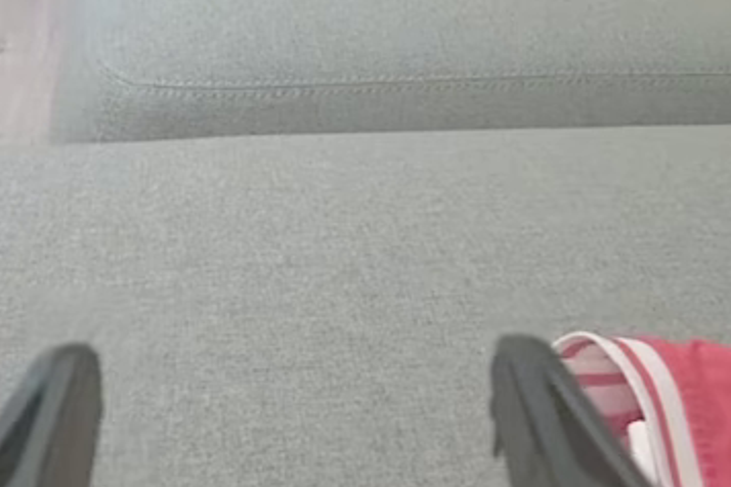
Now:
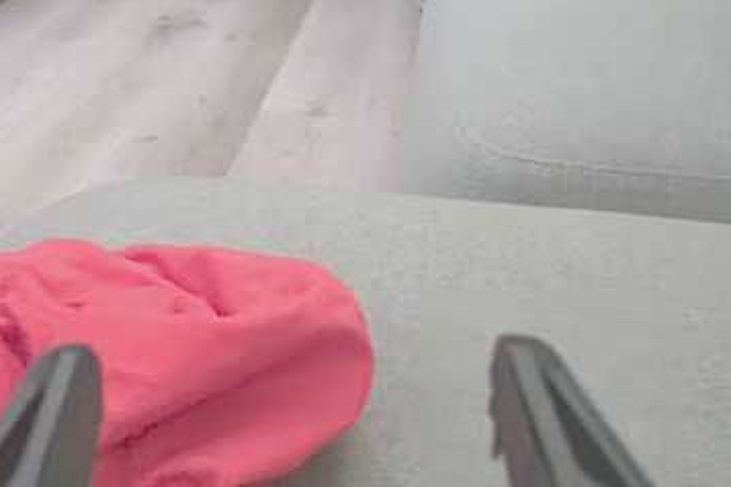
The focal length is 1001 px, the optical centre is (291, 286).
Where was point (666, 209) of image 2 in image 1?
[315, 120]
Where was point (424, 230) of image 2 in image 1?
[20, 190]
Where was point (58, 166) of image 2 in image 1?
out of view
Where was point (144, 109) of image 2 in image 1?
out of view
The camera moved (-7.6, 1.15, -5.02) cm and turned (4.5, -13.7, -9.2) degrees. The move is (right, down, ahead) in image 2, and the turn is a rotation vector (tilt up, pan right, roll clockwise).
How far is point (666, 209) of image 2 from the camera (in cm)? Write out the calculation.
Same point in image 1: (315, 120)
Lens distortion: small
Without the rotation = (315, 120) rotated by (-4.5, 13.7, 9.2) degrees = (579, 221)
Disparity in x = 579 - 666 = -87 px
Pixels from centre = 579 - 291 = 288 px
Depth = (focal length * move right - pixels from centre * move ahead) / disparity = (1001 * (-7.6) - 288 * (-5.02)) / (-87) = (-7607.6 - (-1445.76)) / (-87) = -6161.84 / (-87) = 70.8 cm
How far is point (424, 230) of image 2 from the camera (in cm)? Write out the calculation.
Same point in image 1: (20, 190)
Lens distortion: small
Without the rotation = (20, 190) rotated by (-4.5, 13.7, 9.2) degrees = (277, 249)
Disparity in x = 277 - 424 = -147 px
Pixels from centre = 277 - 291 = -14 px
Depth = (focal length * move right - pixels from centre * move ahead) / disparity = (1001 * (-7.6) - (-14) * (-5.02)) / (-147) = (-7607.6 - 70.28) / (-147) = -7677.88 / (-147) = 52.2 cm
